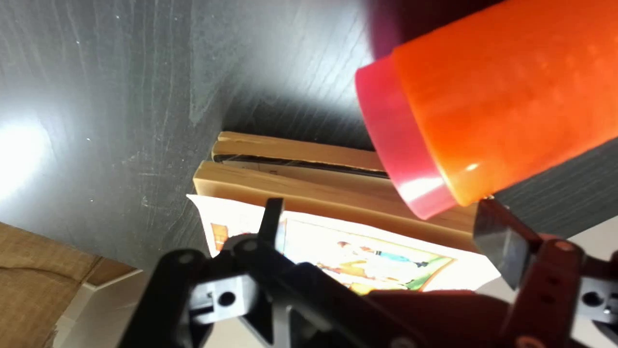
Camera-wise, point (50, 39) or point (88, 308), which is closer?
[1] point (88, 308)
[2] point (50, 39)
[2]
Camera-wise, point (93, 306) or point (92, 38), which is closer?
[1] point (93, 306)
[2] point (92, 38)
[2]
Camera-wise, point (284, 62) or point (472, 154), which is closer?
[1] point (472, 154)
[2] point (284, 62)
[1]
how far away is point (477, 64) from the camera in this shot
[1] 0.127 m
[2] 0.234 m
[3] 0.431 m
[1]
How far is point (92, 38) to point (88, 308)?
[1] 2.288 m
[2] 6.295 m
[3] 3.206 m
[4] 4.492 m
[1]
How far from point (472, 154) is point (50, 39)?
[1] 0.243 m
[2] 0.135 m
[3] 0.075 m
[1]
